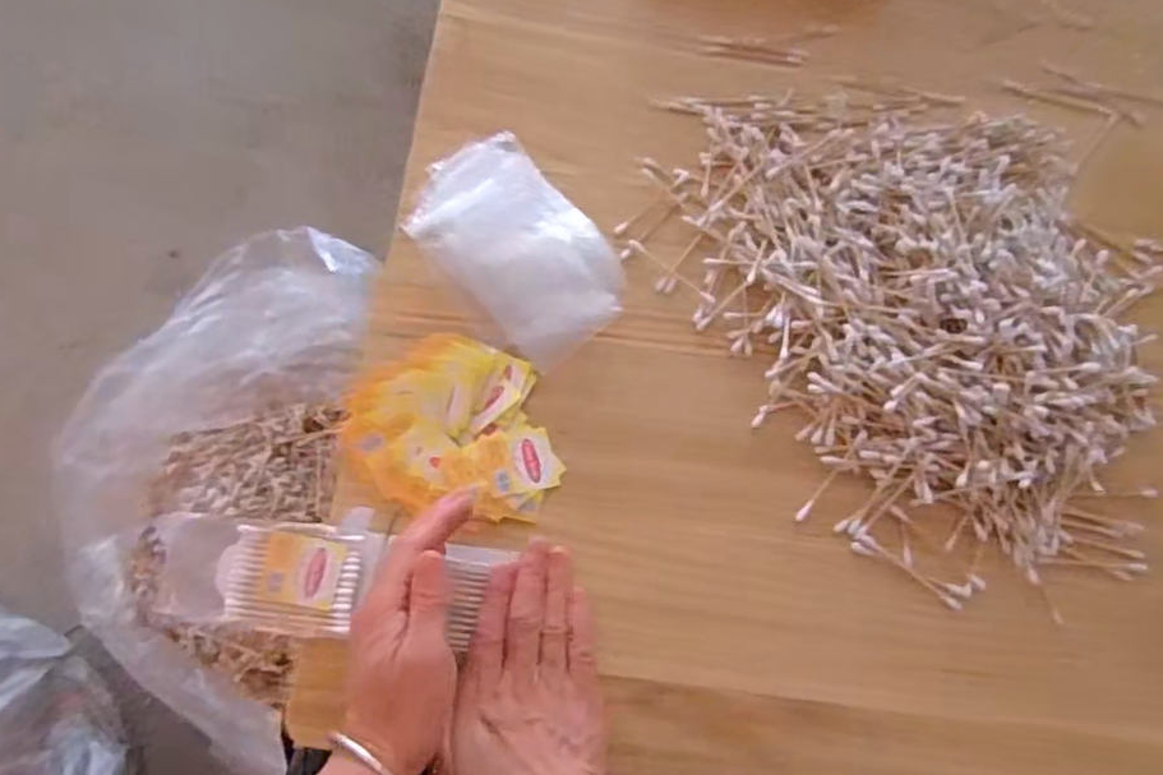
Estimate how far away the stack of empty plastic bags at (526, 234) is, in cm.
51.5
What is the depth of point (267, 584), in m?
0.446
